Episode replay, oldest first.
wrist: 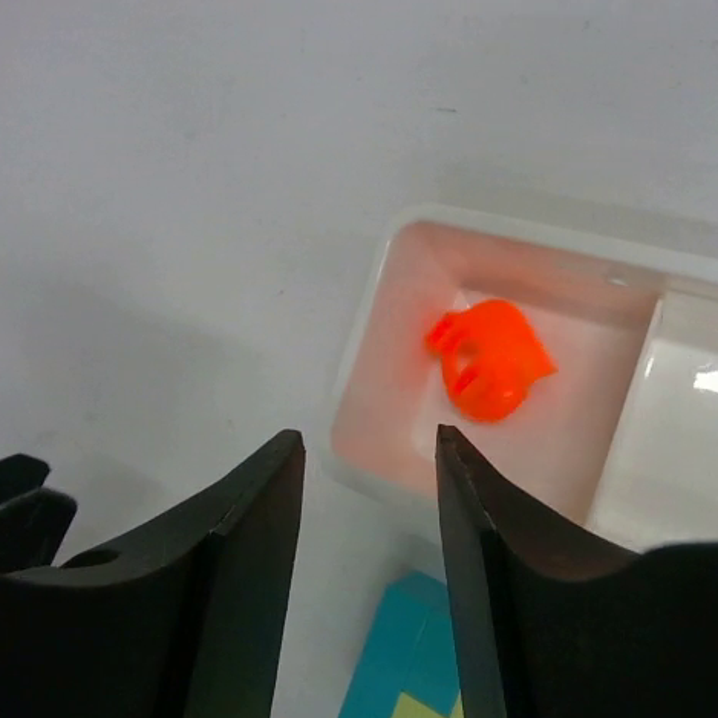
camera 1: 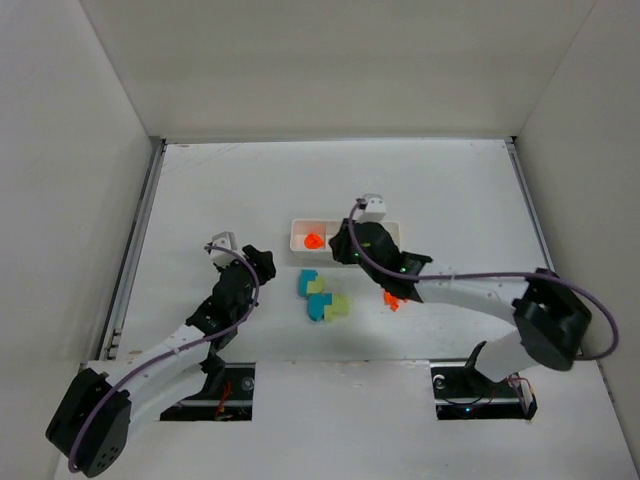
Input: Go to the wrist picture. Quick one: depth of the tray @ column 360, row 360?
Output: about 206mm
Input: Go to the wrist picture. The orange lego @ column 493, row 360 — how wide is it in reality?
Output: about 42mm
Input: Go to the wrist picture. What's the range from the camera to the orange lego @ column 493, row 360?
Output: about 234mm
